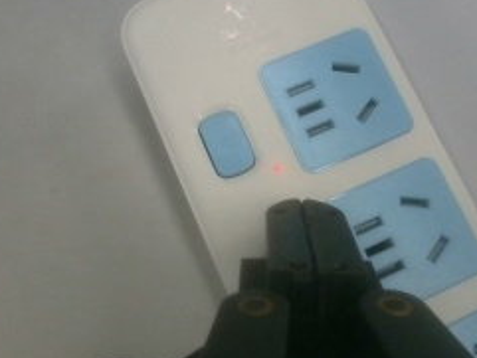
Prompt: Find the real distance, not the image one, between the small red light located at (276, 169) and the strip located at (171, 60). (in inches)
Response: 1.7 in.

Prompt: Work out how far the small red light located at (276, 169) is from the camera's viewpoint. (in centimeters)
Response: 11.6 cm.

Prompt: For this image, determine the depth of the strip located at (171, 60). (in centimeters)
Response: 12.0 cm.

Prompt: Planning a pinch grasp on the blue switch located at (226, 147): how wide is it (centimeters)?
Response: 1.1 cm.

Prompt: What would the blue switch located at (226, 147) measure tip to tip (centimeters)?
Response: 1.8 cm.

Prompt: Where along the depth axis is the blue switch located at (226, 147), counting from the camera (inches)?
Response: 4.6 in.

